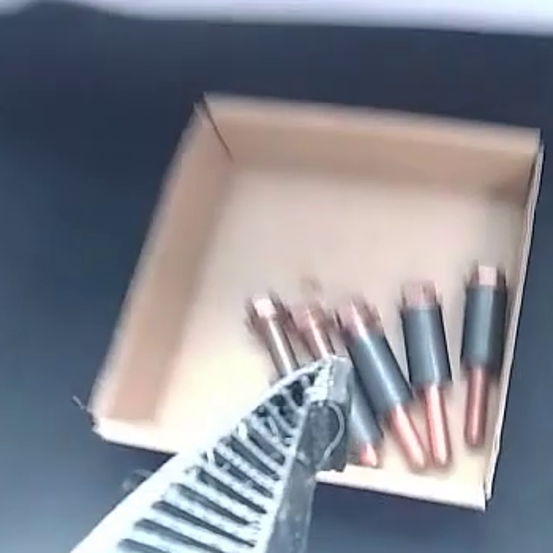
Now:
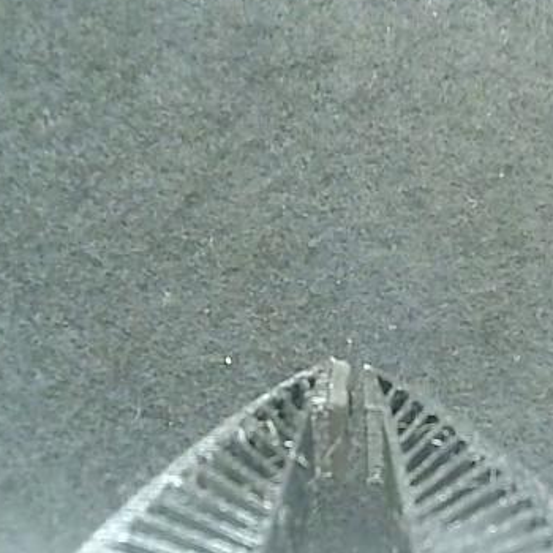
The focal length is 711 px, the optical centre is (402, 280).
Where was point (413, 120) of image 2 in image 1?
out of view
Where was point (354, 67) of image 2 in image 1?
out of view
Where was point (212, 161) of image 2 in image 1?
out of view
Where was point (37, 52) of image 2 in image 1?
out of view
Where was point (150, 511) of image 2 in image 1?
on the gripper
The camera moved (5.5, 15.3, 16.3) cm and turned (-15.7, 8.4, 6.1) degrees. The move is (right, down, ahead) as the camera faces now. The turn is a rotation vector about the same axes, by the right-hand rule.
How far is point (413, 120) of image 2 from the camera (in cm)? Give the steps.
In image 1: out of view, so can't triangulate
Depth by eye ≈ 14.5 cm
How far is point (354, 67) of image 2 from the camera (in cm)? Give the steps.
In image 1: out of view, so can't triangulate
Depth by eye ≈ 14.6 cm
